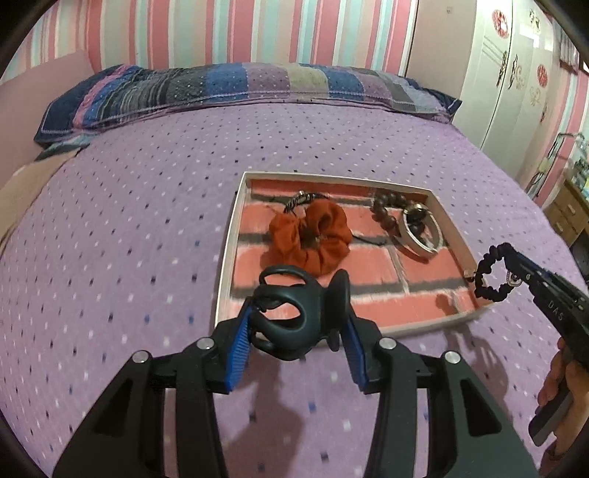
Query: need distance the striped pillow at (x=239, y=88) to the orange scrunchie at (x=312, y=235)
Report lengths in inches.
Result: approx. 30.0 inches
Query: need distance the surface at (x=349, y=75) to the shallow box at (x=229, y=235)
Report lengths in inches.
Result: approx. 38.5 inches
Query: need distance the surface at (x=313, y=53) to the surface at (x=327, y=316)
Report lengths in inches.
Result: approx. 63.2 inches
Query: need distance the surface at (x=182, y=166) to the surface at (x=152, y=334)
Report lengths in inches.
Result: approx. 13.3 inches
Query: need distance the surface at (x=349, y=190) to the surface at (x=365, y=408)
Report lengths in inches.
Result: approx. 12.2 inches
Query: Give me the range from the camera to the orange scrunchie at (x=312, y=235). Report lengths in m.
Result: approx. 0.257 meters
